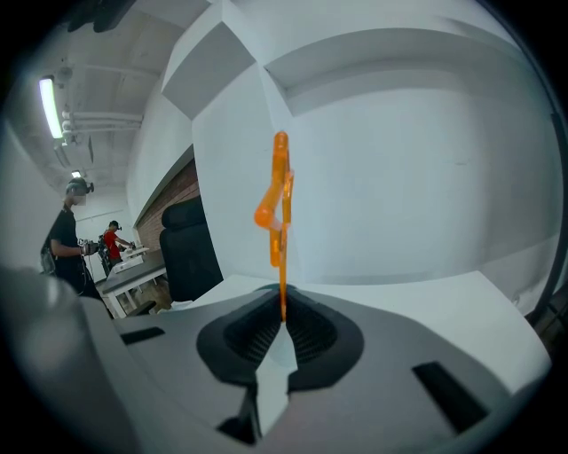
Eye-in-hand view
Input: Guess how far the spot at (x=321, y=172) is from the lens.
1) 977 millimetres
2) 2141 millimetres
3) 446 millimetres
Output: 3
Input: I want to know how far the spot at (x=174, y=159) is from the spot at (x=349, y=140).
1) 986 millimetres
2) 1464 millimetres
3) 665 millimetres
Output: 1
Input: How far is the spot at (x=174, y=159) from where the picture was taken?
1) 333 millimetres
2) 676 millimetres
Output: 2
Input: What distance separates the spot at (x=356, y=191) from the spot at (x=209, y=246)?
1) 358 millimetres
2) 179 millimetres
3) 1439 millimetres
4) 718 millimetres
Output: 4
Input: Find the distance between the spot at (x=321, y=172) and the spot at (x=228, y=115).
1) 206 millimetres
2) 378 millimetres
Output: 2
